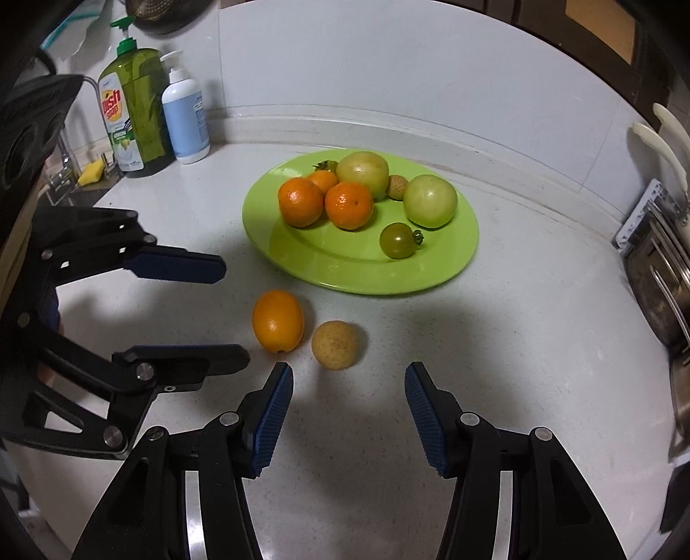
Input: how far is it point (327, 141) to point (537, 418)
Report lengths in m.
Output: Roughly 0.406 m in a straight line.
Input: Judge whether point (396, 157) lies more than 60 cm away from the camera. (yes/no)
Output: no
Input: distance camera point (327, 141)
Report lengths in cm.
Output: 33.8 cm, roughly.
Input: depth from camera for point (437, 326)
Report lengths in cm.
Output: Somewhere near 18.2 cm.
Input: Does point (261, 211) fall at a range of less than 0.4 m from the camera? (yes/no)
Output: yes
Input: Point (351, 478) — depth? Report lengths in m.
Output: About 0.121 m from the camera.
